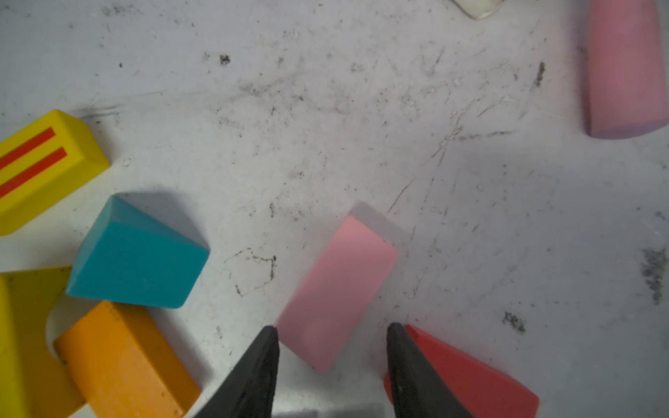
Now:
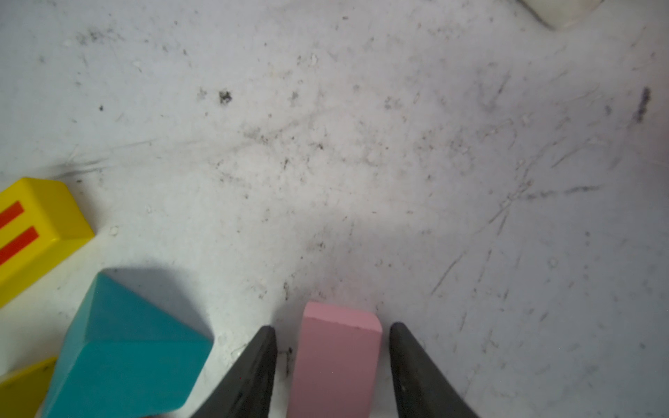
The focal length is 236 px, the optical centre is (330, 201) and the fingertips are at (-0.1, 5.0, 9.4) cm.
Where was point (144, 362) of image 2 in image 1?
[153, 254]
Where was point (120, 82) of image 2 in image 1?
[137, 45]
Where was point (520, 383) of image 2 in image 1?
[459, 280]
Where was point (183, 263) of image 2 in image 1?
[185, 188]
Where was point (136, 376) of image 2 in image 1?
[145, 265]
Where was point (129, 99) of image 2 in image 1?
[144, 58]
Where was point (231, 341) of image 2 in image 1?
[225, 251]
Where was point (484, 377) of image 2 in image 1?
[431, 276]
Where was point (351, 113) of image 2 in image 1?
[324, 74]
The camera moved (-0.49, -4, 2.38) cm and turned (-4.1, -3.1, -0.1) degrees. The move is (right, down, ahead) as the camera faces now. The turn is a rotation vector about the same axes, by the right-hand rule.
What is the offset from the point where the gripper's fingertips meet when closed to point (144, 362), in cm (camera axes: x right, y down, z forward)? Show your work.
In image 1: (153, 254)
Lens distortion: small
With the camera's turn undone = (153, 254) rotated by (4.1, 3.1, 0.1) degrees = (174, 235)
Shift in y = 235 - 362 = -127 px
Pixels from centre = 235 - 201 = 34 px
Depth = (focal length × move down - pixels from centre × move ahead) / shift = (236 × (-4) - 34 × 2.38) / (-127) = (-944 - 80.92) / (-127) = -1024.92 / (-127) = 8.1 cm
Right of the camera ≈ -6.5 cm
Down from the camera ≈ 5.2 cm
From the fingertips = (right, down, depth) - fingertips = (-6.5, 5.2, 8.1) - (-0.1, 5.0, 9.4) = (-6.4, 0.2, -1.3) cm
Is that point where the fingertips would close? no
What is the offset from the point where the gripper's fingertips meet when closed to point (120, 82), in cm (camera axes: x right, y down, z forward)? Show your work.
In image 1: (137, 45)
Lens distortion: small, but non-square pixels can throw off triangulation
Depth by eye ≈ 10.5 cm
Right of the camera ≈ -9.4 cm
Down from the camera ≈ -5.0 cm
From the fingertips = (right, down, depth) - fingertips = (-9.4, -5.0, 10.5) - (-0.1, 5.0, 9.4) = (-9.3, -10.0, 1.1) cm
Is that point where the fingertips would close? no
